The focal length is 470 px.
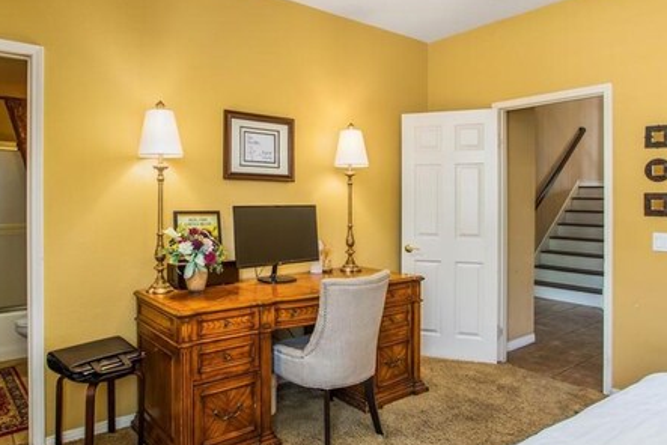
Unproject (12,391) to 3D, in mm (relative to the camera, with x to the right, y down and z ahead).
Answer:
(-2215, 1166, 3148)

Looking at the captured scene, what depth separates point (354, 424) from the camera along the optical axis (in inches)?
109

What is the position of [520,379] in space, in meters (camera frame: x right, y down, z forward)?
(1.35, 1.14, 3.53)

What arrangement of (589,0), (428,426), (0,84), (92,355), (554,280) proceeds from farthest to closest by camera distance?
(554,280) > (0,84) > (589,0) > (428,426) > (92,355)

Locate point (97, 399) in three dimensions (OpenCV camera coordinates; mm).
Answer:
(-1355, 1009, 2638)

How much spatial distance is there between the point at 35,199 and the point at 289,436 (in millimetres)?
1880

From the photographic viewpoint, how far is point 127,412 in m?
2.72

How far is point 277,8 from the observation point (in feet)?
10.8

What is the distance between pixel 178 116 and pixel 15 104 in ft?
6.39

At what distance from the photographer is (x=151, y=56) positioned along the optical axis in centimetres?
273

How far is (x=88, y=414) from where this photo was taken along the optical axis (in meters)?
2.17

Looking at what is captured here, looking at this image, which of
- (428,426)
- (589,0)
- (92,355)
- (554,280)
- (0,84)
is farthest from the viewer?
(554,280)

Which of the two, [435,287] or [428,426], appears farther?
[435,287]

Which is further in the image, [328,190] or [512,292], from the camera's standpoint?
[512,292]

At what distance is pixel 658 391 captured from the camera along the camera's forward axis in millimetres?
1598

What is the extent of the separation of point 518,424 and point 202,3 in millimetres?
3223

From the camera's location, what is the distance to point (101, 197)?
2586 millimetres

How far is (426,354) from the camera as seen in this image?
400 cm

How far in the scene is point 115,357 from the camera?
7.53 ft

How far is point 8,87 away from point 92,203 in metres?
2.47

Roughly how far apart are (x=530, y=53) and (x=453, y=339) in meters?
2.34

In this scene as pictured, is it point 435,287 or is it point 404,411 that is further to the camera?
point 435,287

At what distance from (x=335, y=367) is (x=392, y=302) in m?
0.81
